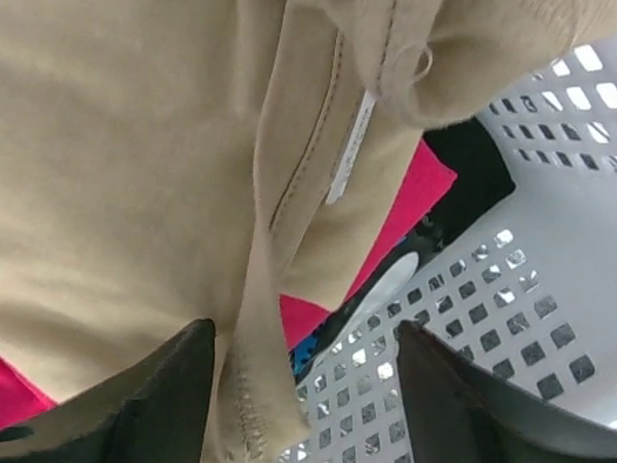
The segment joining the white perforated basket at <606, 272> and the tan t-shirt at <69, 132> has a length of 15.0 centimetres.
Relative to the camera, the white perforated basket at <606, 272> sits at a depth of 15.1 centimetres.
The distance from the camera to the tan t-shirt at <69, 132> is 13.7 centimetres.
Between the point at <117, 392> and the point at <36, 364>, the greater distance from the camera belongs to the point at <36, 364>.
The range from the camera to the point at <152, 444> is 8.9 centimetres.
The segment joining the point at <182, 218> and the point at <196, 427> has a length of 5.3 centimetres.
